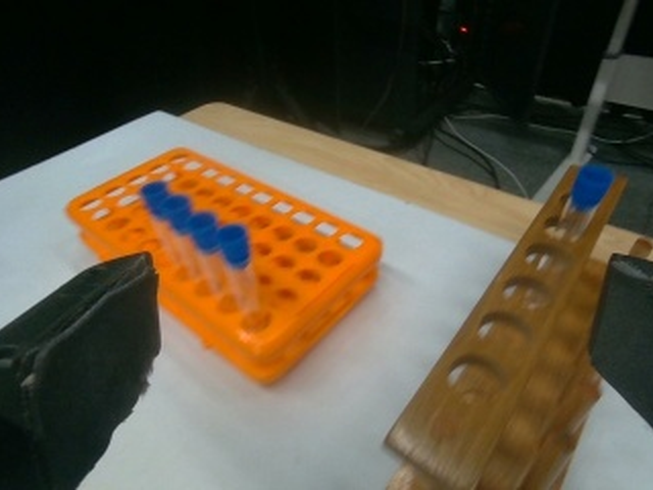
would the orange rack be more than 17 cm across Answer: No.
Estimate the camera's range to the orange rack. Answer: The distance from the camera to the orange rack is 28.7 cm.
